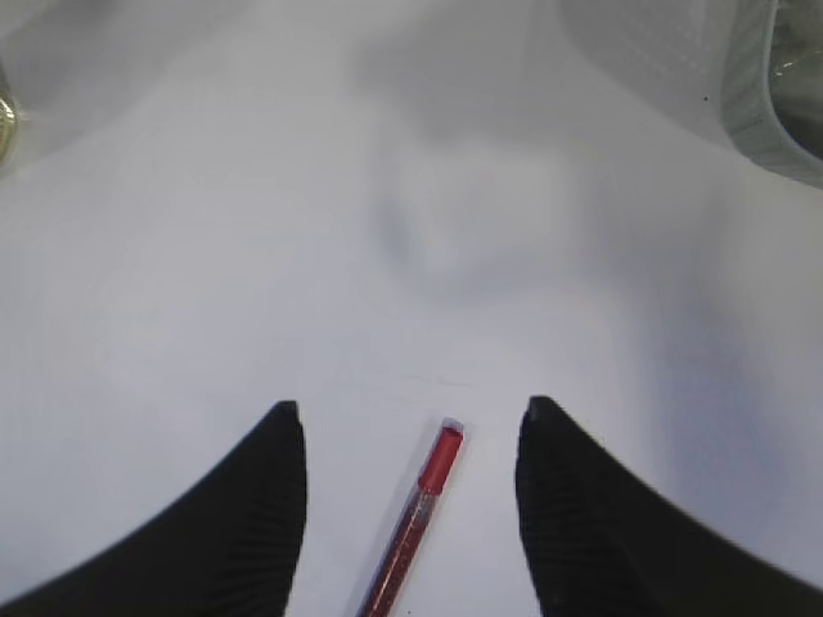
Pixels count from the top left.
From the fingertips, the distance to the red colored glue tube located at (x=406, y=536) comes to 9 inches.
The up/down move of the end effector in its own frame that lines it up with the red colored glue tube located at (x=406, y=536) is 7 inches down.
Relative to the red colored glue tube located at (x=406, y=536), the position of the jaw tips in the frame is higher.
